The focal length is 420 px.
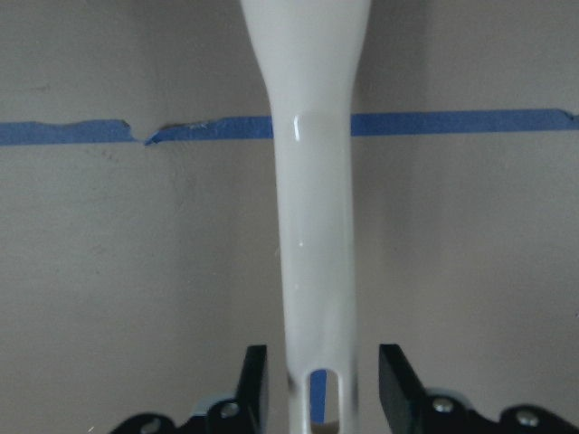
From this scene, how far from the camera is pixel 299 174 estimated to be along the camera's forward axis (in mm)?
128

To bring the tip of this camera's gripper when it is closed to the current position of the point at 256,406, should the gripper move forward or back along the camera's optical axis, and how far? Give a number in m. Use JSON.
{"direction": "back", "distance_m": 0.043}

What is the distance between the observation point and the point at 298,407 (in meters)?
0.14

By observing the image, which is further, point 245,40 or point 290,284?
point 245,40

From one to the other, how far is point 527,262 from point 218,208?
163mm

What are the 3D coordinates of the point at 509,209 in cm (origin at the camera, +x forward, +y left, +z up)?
(20.5, -10.7, 0.4)

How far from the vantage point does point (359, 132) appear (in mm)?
182

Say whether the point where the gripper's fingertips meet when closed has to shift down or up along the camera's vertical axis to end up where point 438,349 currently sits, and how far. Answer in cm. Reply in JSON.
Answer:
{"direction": "down", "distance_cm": 2.0}

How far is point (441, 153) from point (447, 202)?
2.6 cm

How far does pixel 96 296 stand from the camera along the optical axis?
0.22 metres

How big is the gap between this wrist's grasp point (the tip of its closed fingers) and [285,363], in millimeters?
95

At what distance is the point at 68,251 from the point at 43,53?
0.09m

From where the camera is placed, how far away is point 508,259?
0.721 feet

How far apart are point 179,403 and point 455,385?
174 millimetres

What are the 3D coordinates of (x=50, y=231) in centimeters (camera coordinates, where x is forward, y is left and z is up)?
(20.1, 11.5, -0.6)

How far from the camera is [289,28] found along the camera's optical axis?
117 mm

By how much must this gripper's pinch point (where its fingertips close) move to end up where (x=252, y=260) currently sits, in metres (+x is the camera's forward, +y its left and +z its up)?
(0.053, 0.031, 0.036)

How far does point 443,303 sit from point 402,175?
8.4 cm

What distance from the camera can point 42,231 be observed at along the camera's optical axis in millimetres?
201

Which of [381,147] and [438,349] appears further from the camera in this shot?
[438,349]

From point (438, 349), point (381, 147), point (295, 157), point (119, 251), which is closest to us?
point (295, 157)

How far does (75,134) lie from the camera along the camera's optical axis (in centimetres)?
17.9

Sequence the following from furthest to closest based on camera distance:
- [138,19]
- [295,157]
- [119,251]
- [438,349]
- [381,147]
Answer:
[438,349], [119,251], [381,147], [138,19], [295,157]

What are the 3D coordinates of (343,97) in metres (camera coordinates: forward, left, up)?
(0.126, -0.016, 0.036)

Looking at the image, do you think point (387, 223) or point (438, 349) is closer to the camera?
point (387, 223)

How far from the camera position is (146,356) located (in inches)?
9.56

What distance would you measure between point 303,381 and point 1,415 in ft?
0.77
